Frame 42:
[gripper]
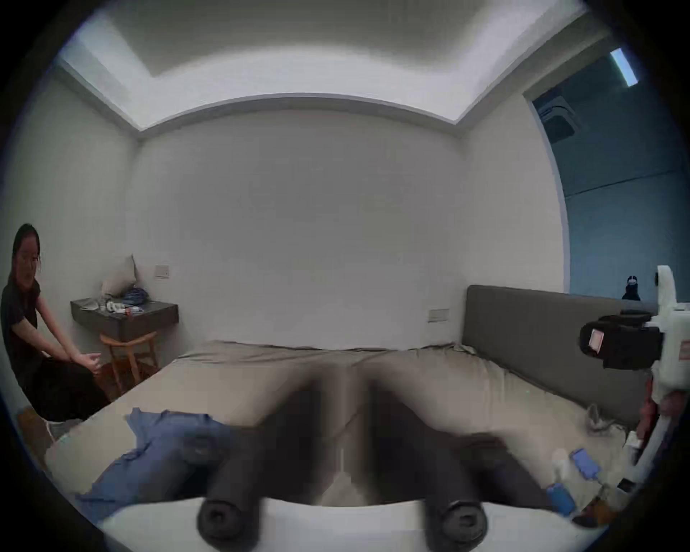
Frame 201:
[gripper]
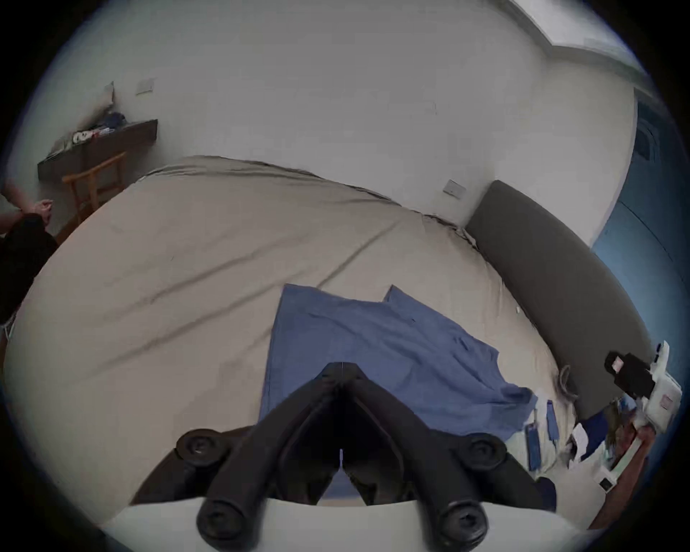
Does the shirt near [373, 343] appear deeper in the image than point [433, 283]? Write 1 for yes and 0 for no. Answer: 0
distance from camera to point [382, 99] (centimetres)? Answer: 79.4 cm
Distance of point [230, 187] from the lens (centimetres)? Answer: 66.3 cm
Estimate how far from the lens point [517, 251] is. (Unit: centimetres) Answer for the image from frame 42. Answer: 97.6 cm
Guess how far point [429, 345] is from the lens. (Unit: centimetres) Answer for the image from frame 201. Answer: 42.2 cm
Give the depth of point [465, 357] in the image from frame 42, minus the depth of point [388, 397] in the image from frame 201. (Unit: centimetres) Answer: 109.9 cm
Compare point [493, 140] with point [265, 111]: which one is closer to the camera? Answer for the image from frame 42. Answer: point [493, 140]
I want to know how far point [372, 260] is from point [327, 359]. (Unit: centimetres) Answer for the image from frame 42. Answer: 71.0 cm
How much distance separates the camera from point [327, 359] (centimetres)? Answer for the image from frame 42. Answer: 119.0 cm
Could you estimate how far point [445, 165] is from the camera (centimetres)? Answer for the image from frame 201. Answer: 106.0 cm
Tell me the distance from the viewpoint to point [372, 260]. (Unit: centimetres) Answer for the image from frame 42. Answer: 136.8 cm
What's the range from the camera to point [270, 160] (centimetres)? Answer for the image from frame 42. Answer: 126.5 cm
